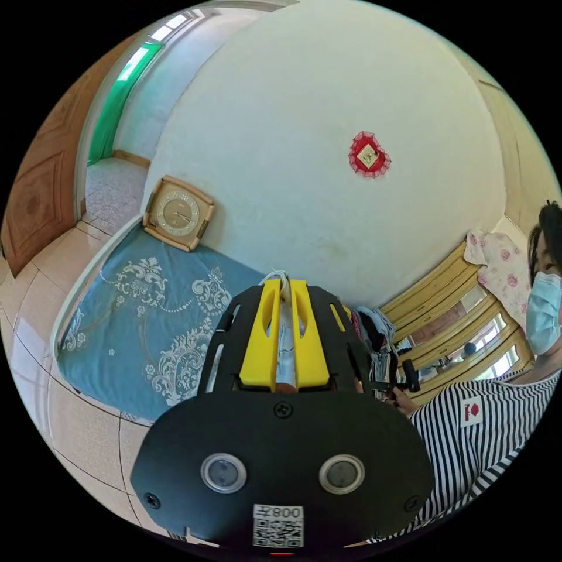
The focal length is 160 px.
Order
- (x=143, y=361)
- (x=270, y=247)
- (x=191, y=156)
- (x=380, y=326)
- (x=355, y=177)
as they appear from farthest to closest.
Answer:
(x=380, y=326), (x=270, y=247), (x=355, y=177), (x=191, y=156), (x=143, y=361)

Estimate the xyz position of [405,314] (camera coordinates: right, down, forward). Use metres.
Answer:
(1.586, 0.376, 1.752)

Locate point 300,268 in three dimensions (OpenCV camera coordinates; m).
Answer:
(0.167, -0.154, 1.484)

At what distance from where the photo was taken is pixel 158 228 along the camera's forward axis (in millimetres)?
929

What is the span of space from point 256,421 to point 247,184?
1.139 meters

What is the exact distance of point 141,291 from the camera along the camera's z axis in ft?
2.344

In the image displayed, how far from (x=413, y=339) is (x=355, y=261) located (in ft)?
4.389

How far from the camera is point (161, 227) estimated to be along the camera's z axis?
93.6cm

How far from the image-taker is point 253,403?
49mm

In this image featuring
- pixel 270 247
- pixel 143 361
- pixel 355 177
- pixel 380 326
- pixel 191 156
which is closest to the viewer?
pixel 143 361

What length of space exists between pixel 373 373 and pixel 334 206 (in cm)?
147.5

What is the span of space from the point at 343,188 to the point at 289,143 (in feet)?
1.542

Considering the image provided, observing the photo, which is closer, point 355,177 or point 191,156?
point 191,156

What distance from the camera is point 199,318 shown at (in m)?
0.882

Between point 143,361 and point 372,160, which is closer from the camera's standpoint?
point 143,361

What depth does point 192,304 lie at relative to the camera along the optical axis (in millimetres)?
895

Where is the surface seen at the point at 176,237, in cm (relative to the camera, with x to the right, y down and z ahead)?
(-75.6, -33.9, 101.1)

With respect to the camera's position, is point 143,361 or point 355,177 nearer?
point 143,361

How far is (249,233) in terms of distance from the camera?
1.188 meters

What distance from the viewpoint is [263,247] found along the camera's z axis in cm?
129.6

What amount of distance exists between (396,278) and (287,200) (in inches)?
61.97

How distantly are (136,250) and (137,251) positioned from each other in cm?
1.6

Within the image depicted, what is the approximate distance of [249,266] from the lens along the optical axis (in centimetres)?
141.6
